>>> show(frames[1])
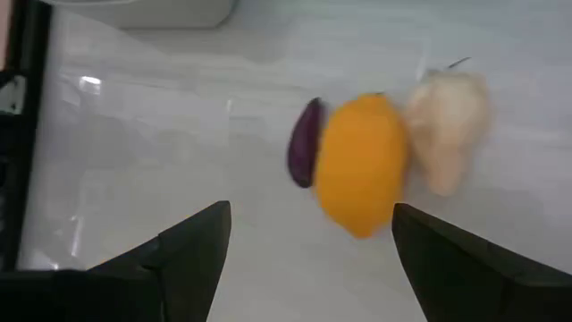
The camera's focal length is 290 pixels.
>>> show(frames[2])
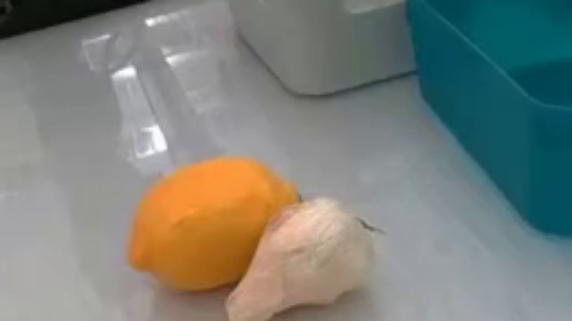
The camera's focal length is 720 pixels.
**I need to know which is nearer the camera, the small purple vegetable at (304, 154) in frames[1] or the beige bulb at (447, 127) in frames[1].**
beige bulb

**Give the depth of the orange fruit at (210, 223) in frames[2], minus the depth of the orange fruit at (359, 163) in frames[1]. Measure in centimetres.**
14.8

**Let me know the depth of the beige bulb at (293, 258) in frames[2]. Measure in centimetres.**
27.8

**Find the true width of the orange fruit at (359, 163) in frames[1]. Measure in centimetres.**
4.6

